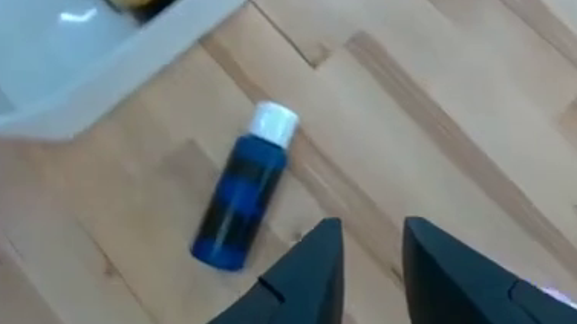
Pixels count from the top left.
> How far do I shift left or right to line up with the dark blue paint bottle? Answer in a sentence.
The lateral offset of the dark blue paint bottle from the gripper fingertips is 56 millimeters to the left.
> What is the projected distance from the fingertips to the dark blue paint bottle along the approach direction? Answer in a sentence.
Projected onto the approach axis, the distance from the fingertips to the dark blue paint bottle comes to 173 millimeters.
